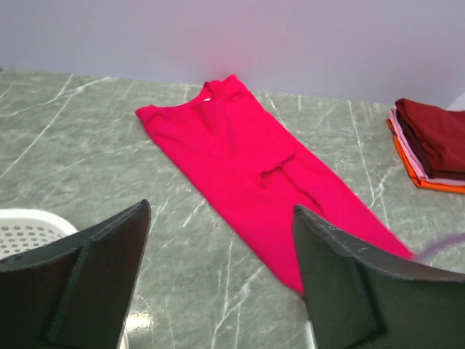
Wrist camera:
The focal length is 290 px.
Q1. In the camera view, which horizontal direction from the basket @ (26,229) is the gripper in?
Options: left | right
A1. right

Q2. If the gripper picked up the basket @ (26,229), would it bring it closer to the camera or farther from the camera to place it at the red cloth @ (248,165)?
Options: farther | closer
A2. farther

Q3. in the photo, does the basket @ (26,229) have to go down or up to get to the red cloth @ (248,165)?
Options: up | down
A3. up

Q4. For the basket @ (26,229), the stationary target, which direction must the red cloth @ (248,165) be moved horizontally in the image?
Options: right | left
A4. left

